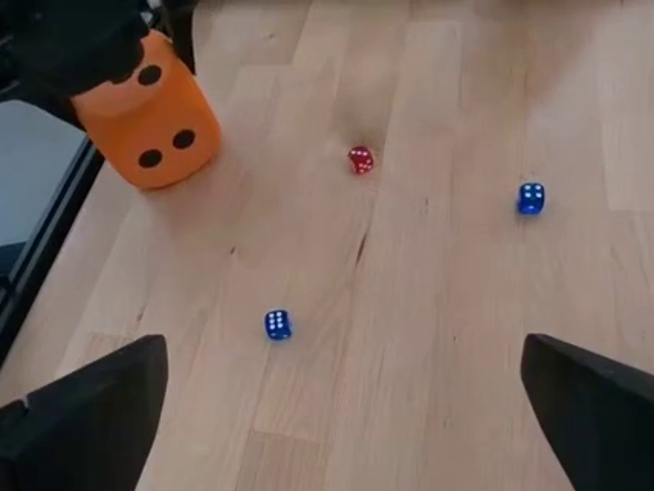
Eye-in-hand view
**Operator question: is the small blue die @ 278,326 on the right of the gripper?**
No.

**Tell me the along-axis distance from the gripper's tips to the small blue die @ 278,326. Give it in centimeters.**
~16.7 cm.

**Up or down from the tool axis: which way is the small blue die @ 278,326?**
Down.

